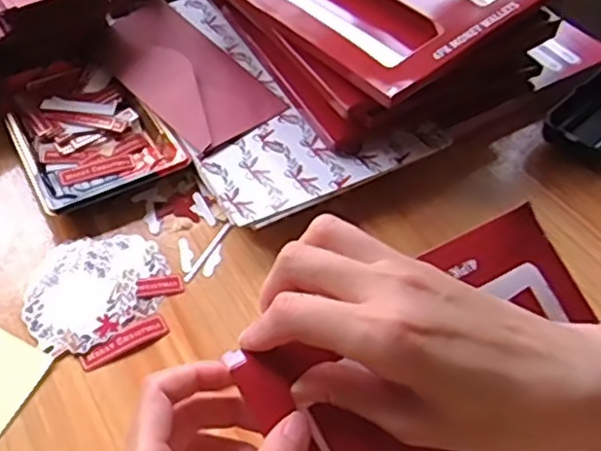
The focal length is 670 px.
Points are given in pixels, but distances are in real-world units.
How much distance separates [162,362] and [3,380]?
0.321 ft

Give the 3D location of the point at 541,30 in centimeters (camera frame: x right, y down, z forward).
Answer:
(18.0, -15.2, 54.3)

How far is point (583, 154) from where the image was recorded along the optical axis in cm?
55.2

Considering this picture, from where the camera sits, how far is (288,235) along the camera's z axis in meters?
0.486

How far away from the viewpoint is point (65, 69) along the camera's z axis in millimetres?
555

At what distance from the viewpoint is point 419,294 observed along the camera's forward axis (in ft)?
0.937

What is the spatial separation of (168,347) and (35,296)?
97 millimetres

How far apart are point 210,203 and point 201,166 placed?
28 millimetres

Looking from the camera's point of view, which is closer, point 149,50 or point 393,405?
point 393,405

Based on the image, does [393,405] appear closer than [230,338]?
Yes

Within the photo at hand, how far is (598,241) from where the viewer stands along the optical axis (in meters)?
0.516

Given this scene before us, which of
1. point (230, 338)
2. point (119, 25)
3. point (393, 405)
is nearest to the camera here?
point (393, 405)

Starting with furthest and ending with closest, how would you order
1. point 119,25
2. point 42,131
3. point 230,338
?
point 119,25 > point 42,131 > point 230,338

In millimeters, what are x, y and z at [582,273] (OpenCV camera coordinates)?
(187, 31, 499)

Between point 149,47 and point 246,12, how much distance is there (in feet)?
0.305

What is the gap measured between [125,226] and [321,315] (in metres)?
0.237

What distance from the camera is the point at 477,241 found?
378mm

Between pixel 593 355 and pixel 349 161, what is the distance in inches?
9.49

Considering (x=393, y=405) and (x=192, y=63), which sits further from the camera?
(x=192, y=63)

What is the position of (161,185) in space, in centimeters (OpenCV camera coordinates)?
(-10.7, -3.1, 49.8)

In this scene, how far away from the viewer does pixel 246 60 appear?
56.5 centimetres

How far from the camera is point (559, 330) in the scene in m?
0.308

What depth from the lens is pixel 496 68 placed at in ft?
1.885
